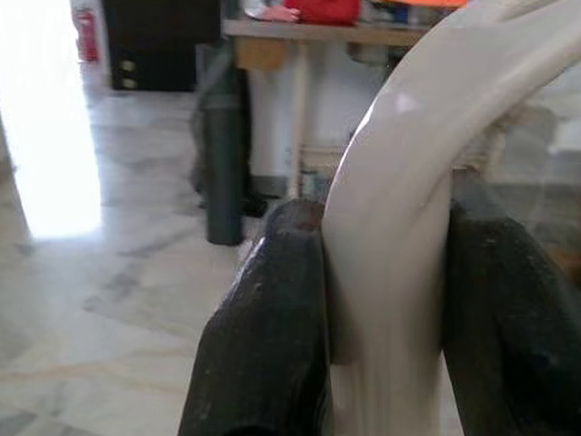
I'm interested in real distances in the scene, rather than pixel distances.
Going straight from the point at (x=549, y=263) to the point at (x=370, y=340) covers 3.1 cm.
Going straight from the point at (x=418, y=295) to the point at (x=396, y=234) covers 1.2 cm.
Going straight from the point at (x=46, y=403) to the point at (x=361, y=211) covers 117.2 cm.
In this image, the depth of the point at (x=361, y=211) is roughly 7.0 cm.
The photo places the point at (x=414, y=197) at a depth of 6.7 cm.
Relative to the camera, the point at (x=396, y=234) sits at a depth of 6.9 cm.
